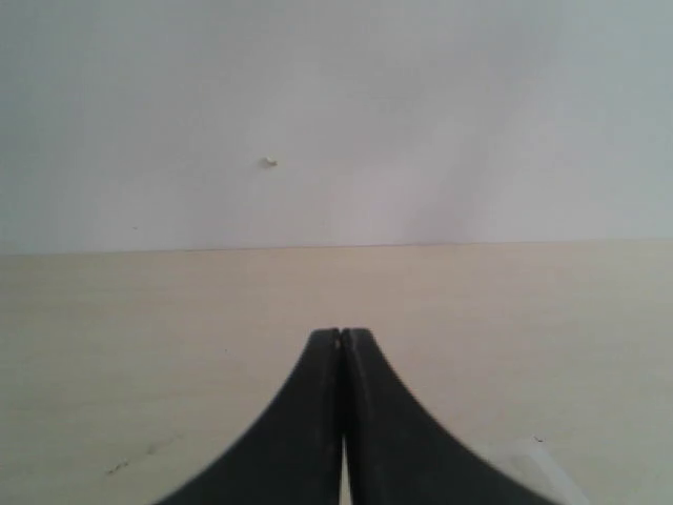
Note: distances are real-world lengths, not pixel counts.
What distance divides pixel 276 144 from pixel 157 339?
0.284 metres

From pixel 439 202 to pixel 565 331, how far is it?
0.849 ft

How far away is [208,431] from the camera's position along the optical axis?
0.397 meters

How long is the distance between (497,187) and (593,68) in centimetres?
20.8

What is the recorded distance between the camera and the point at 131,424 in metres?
0.397

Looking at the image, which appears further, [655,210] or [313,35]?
[655,210]

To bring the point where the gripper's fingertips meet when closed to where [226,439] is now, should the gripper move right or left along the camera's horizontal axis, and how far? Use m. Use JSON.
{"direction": "left", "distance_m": 0.083}

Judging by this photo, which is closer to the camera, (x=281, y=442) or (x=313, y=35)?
(x=281, y=442)

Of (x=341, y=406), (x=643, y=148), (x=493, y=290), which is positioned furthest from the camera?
(x=643, y=148)

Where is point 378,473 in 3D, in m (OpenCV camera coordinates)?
(0.005, 0.030, 0.064)

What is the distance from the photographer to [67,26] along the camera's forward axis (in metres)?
0.549

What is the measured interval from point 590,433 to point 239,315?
0.344m

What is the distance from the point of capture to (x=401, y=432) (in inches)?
2.95

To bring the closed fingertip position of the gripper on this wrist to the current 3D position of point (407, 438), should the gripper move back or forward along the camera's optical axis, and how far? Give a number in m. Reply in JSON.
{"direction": "back", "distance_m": 0.046}

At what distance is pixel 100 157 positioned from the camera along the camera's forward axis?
0.611m

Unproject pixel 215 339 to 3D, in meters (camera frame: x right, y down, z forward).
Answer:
(-0.117, 0.108, 0.508)

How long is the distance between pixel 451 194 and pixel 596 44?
283mm

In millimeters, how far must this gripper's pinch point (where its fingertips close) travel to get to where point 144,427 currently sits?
334

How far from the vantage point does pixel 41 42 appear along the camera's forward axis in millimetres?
548

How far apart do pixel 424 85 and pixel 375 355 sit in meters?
0.629

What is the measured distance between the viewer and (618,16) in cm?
71.8

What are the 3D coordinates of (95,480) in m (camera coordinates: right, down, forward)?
(-0.159, 0.167, 0.348)

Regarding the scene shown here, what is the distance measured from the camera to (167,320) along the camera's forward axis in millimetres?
531

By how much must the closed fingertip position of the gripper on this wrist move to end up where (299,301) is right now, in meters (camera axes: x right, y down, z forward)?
(-0.042, 0.051, 0.471)

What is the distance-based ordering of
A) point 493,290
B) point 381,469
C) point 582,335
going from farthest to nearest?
point 493,290, point 582,335, point 381,469

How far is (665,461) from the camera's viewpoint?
0.411 meters

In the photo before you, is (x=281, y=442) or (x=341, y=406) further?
(x=341, y=406)
